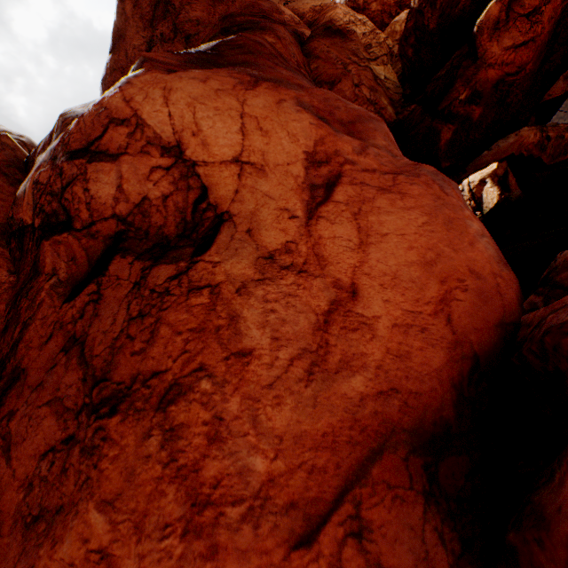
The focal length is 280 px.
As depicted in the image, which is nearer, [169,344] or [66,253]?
[169,344]

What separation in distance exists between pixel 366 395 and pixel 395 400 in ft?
2.23

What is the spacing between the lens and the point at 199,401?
507cm

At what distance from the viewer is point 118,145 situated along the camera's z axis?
7773 millimetres

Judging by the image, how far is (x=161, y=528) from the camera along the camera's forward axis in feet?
13.6

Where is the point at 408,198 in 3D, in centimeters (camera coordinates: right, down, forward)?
(351, -241, 800)

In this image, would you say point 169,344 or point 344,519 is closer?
point 344,519

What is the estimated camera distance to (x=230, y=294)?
6.01m

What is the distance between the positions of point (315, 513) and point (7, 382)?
8066 millimetres

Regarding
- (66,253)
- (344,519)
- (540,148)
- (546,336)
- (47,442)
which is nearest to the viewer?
(344,519)

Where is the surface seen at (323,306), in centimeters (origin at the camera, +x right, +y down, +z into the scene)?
(84, 48, 604)

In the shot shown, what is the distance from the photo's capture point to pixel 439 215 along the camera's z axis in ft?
26.2

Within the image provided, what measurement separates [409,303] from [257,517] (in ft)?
16.6

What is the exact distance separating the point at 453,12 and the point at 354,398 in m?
23.9

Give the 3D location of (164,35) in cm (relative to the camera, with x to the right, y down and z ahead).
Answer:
(-922, -1923, 2194)

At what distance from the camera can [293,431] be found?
4988 millimetres

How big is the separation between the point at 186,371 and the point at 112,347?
1.94m

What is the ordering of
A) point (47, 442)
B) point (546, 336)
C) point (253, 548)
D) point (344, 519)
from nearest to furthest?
1. point (253, 548)
2. point (344, 519)
3. point (546, 336)
4. point (47, 442)

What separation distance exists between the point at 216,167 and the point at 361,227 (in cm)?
417

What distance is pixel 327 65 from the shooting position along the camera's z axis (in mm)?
20797

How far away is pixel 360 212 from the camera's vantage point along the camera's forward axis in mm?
7285

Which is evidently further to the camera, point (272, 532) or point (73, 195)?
point (73, 195)

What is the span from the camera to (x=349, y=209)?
728 cm
